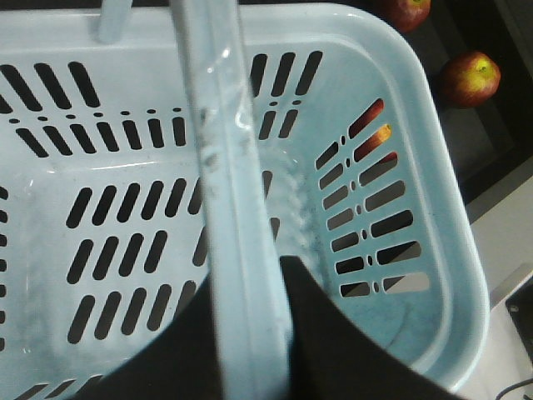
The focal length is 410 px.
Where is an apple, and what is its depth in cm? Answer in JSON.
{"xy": [469, 78], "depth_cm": 56.4}
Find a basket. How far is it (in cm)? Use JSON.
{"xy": [104, 250], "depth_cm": 31.4}
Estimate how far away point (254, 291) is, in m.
0.080
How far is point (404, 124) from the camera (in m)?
0.227
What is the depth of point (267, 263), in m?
0.083
